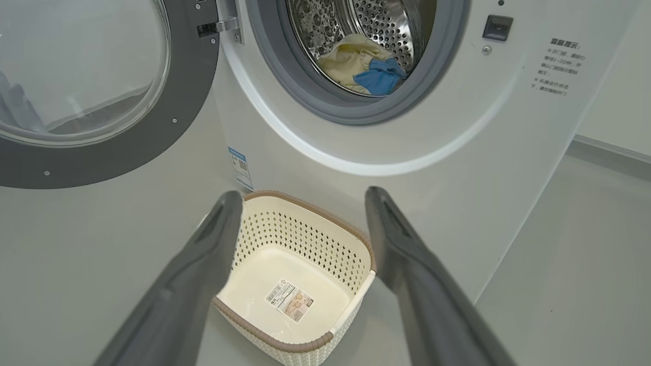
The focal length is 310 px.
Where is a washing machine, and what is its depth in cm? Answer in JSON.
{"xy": [79, 31], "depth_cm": 38.7}
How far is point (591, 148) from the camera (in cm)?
88.2
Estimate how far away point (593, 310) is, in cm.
53.8
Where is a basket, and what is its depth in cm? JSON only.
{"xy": [289, 296], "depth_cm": 58.5}
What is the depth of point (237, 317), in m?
0.435
